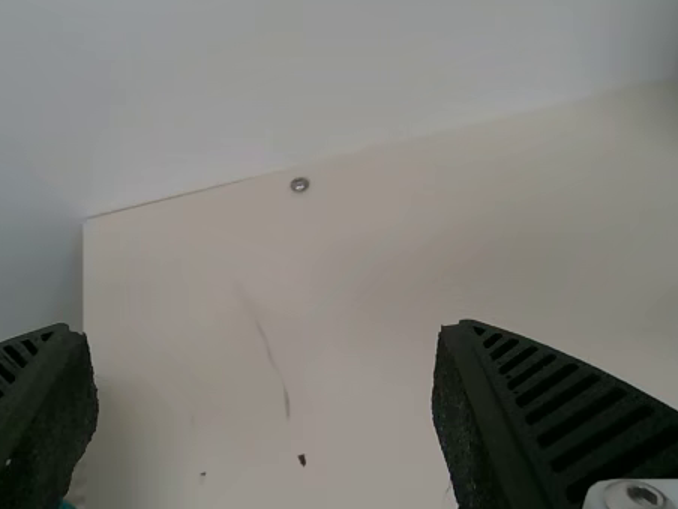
What distance separates the point at 189,77 from the camera? Use centimetres. Answer in a sentence.
The point at 189,77 sits about 37.2 centimeters away.
how far is it the point at 254,475 to the point at 443,274
Use centimetres. Answer in a sentence.
That's roughly 17.6 centimeters.
please estimate depth for the point at 443,274
Use centimetres. Tell me briefly.
Close to 39.3 centimeters.
How far does the camera sit from the point at 119,17? Use centimetres. Tell me briefly.
33.1 centimeters or so.
how far is the point at 189,77 from the point at 629,403 in real life
Use centimetres. Tell me briefly.
Roughly 34.2 centimeters in a straight line.
Is it the point at 27,287 or the point at 309,47 that's closer to the camera? Tell me briefly.
Looks like the point at 309,47.
